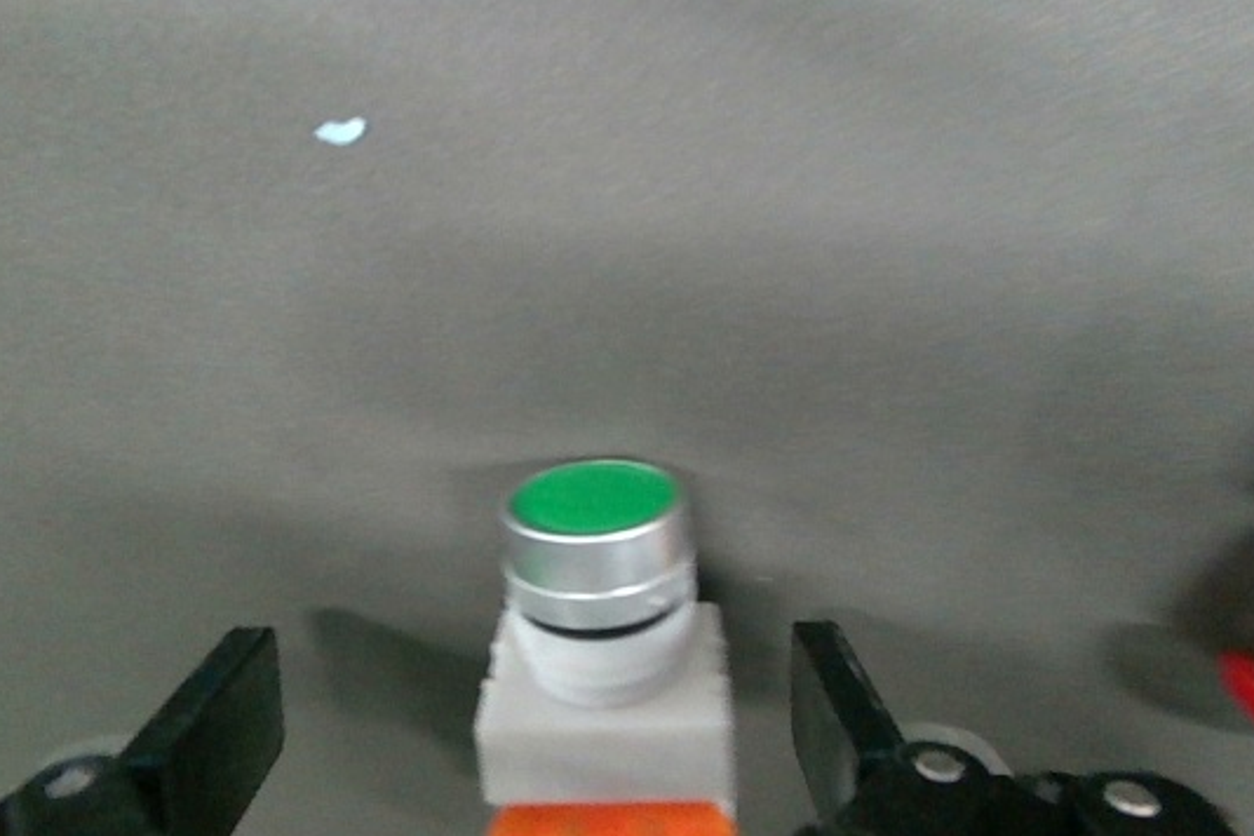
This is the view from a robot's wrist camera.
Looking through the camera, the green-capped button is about 12.0 centimetres away.
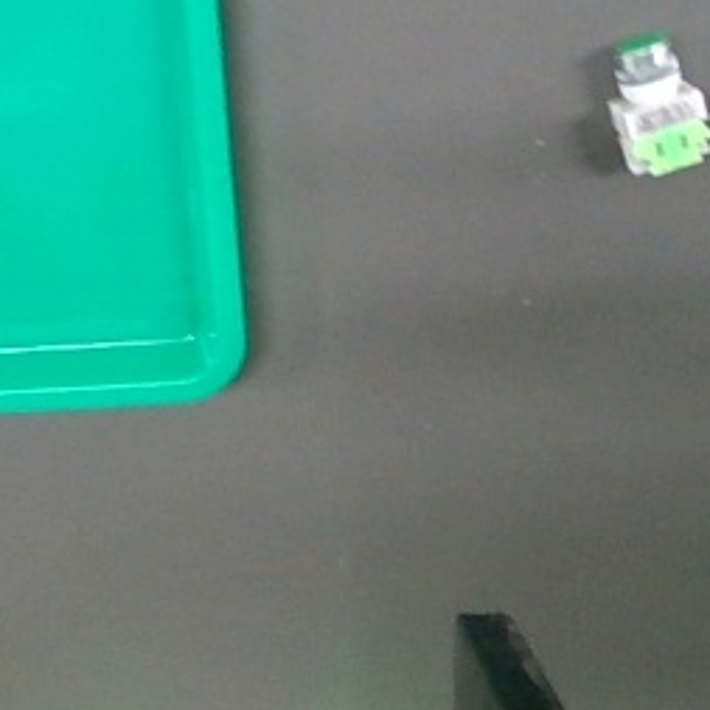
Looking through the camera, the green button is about 51.3 centimetres away.
